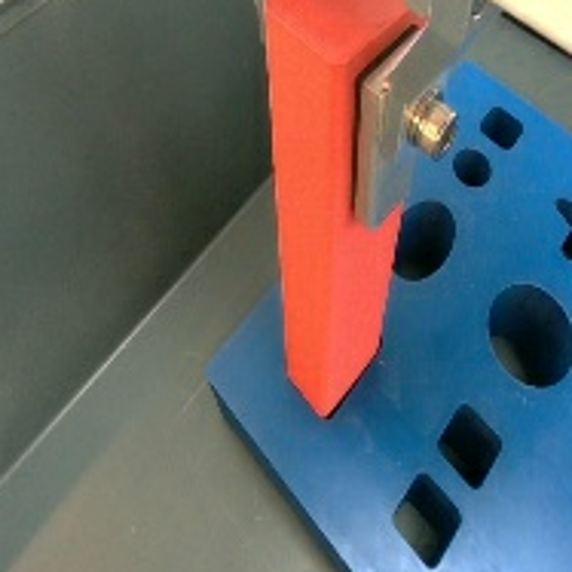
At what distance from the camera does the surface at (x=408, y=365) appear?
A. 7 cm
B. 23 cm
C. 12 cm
B
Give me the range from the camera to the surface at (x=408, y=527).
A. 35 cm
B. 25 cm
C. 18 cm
B
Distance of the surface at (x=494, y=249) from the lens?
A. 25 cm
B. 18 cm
A
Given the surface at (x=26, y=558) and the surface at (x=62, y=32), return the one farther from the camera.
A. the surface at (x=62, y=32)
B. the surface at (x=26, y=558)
B
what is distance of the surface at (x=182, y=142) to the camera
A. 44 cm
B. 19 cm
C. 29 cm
C
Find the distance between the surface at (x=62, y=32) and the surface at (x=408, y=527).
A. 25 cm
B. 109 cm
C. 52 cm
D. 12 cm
A
